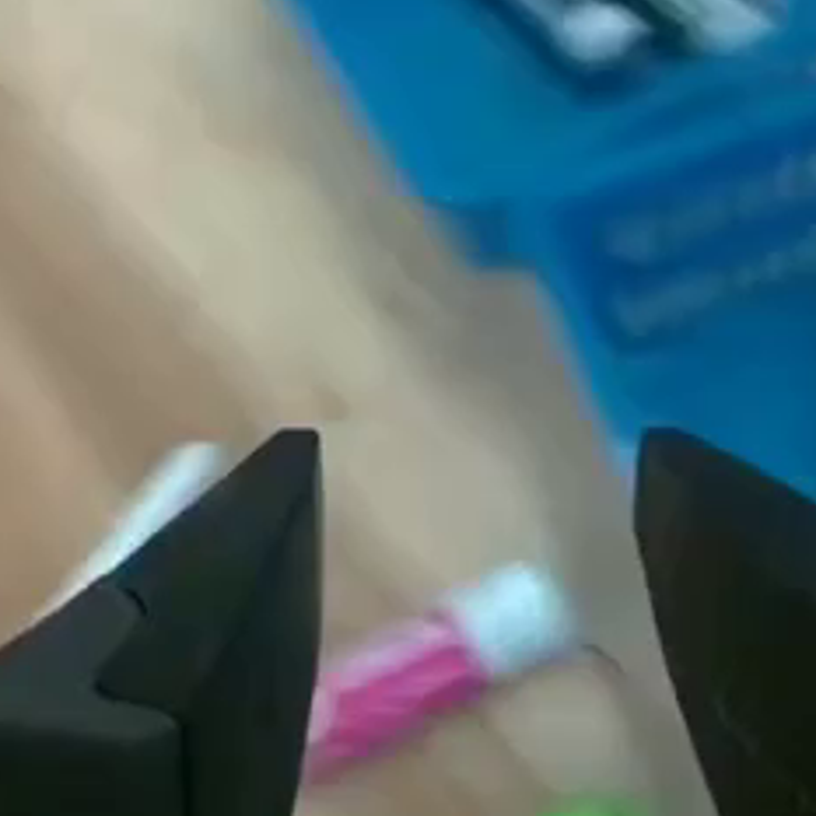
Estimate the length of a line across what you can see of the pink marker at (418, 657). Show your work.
Actual span ≈ 1.7 cm
Opposite edges: (401, 624), (445, 708)
Span in the image = √((445 - 401)² + (708 - 624)²) = 95 px
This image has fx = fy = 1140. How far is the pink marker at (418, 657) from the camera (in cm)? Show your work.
Distance = focal length · actual span / span in the image = 1140 · 1.7 / 95 = 20.4 cm
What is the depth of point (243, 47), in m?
0.305
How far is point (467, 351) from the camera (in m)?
0.252
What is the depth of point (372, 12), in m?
0.301
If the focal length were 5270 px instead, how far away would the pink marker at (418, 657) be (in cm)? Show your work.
Distance = focal length · actual span / span in the image = 5270 · 1.7 / 95 = 94.3 cm
